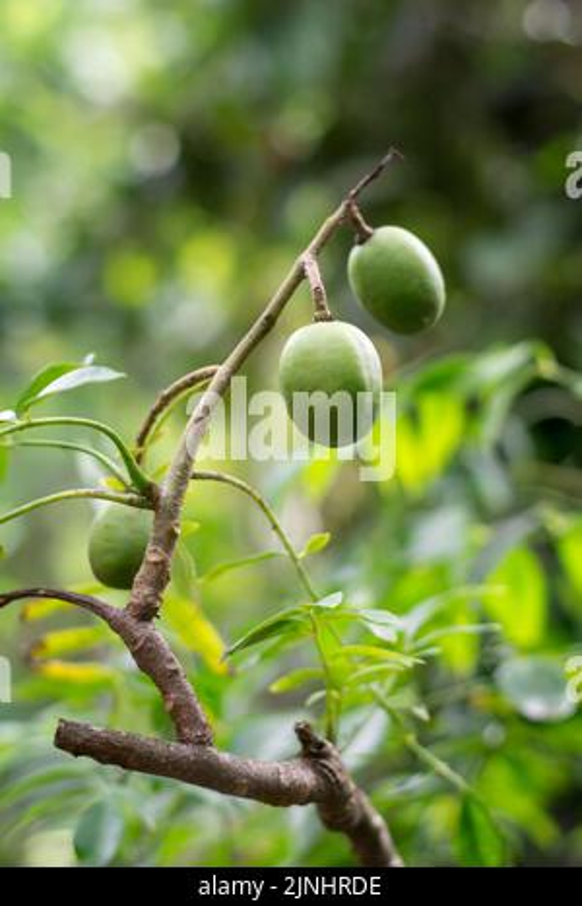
How far back from the lens is the brown woody branch at pixel 210,402?
A. 182.6 cm
B. 87.9 cm
B
Which is the closer of the two, the spot at pixel 458,379 or the green fruit at pixel 330,383?
A. the spot at pixel 458,379
B. the green fruit at pixel 330,383
B
Tell me the distance from the viewpoint to the small green leaflet at pixel 63,381.
A. 89.5 cm
B. 304.5 cm
C. 561.7 cm
D. 165.1 cm
A
What is the distance between the camera and the thin twig at pixel 270,518?
A. 94.3 cm
B. 52.8 cm
C. 168.7 cm
A
What margin of depth does the spot at pixel 392,581 have over the spot at pixel 352,421?
A. 83.4 cm
B. 48.3 cm
C. 143.8 cm
D. 28.0 cm
B
How far into the scene is the spot at pixel 359,363, counting from the camera?
A. 89.5 cm
B. 490.2 cm
C. 278.1 cm
D. 157.8 cm
A
I'd like to know the distance between the small green leaflet at pixel 63,381 and the brown woody branch at pixel 210,402.
A. 12.5 cm
B. 7.2 cm
C. 4.2 cm
B
